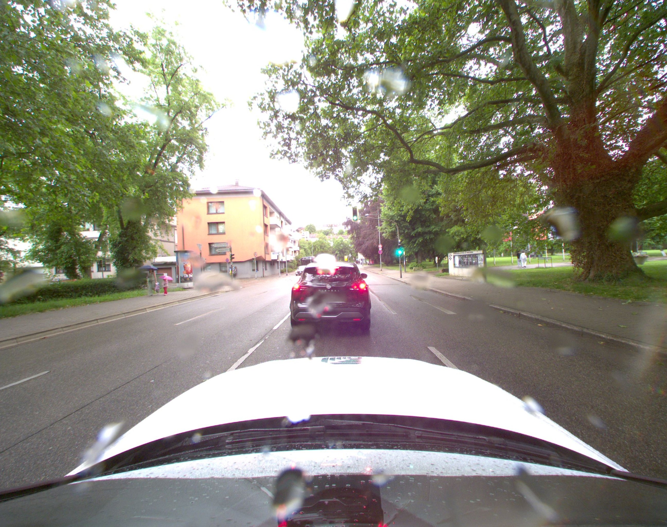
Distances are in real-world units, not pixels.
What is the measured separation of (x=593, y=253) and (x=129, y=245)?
972 inches

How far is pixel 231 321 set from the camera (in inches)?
281

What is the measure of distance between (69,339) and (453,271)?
21.2 meters

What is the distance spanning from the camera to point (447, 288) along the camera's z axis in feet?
42.5

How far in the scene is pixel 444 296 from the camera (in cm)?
1103

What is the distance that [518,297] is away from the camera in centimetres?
868

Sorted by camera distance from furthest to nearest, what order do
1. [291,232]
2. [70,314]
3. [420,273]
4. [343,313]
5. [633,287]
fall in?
[291,232] → [420,273] → [70,314] → [633,287] → [343,313]

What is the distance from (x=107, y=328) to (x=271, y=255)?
32.6 metres

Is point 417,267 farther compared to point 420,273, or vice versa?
point 417,267

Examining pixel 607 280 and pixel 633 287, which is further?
pixel 607 280

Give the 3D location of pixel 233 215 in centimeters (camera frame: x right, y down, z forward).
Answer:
(-1417, -622, 3382)

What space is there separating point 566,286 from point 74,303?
20.1m

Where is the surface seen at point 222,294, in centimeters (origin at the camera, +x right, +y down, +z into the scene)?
(-720, 200, 1554)

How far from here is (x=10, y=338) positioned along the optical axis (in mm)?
6060

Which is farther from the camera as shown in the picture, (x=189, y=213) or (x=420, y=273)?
(x=189, y=213)

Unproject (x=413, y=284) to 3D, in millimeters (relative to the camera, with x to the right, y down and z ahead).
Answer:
(5270, 1589, 17459)

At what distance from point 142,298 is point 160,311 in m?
4.68

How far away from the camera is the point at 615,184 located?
356 inches

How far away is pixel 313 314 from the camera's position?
5.20 m

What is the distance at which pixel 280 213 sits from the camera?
4814cm

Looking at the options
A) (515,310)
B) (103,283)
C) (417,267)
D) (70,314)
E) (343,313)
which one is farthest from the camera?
(417,267)

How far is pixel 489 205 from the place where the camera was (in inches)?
661

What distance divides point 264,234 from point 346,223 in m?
31.6
